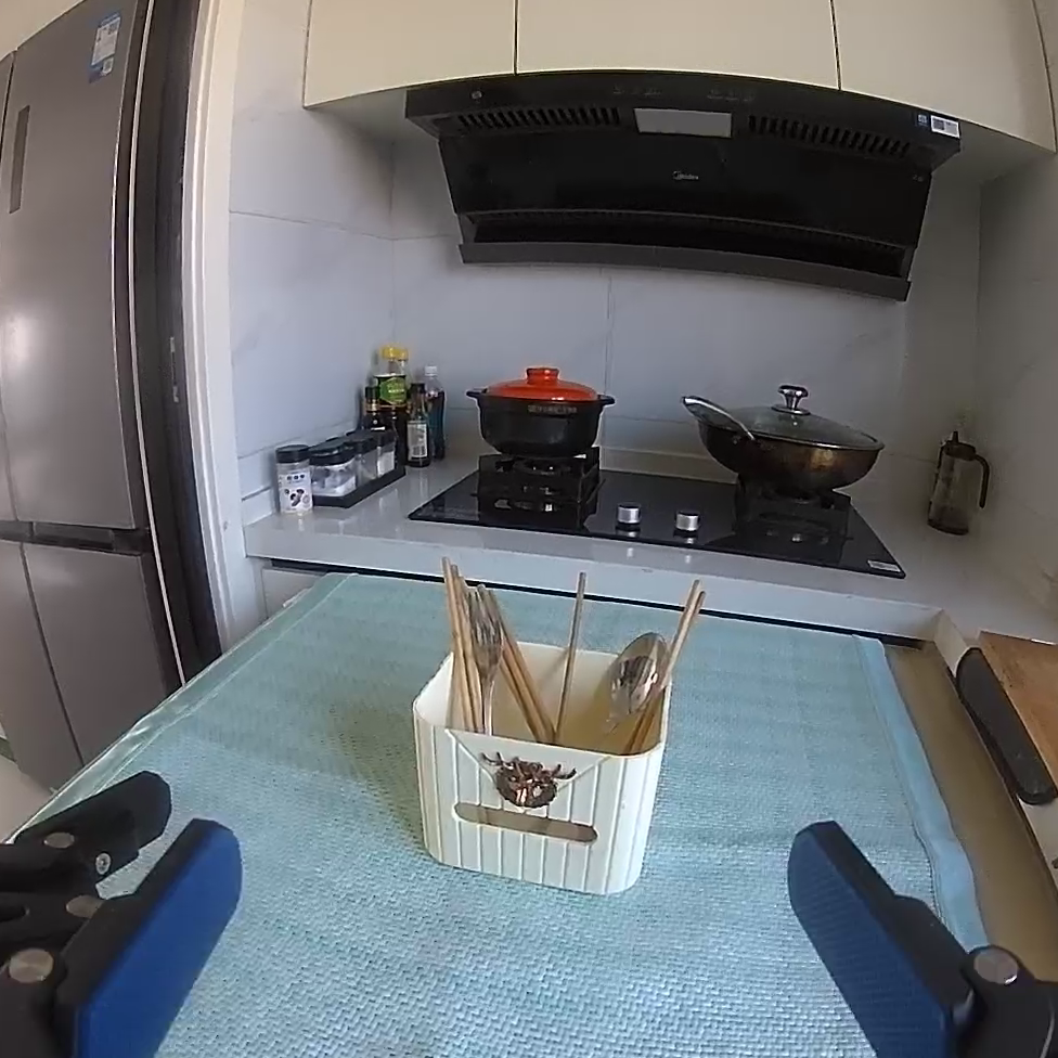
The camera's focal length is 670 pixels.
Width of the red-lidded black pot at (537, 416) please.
20.2 centimeters.
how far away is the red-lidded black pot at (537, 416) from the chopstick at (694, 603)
67.2 centimeters.
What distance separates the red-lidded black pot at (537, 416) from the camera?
104.5 centimeters.
